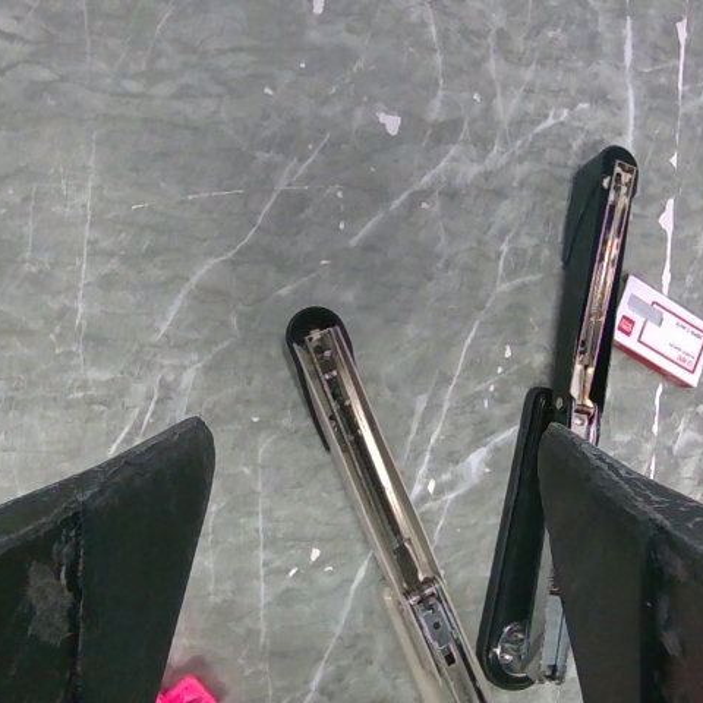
- gap between jaw tips and the red-and-white box seen at column 662, row 336, in inches? Format: JSON
- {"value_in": 10.4}
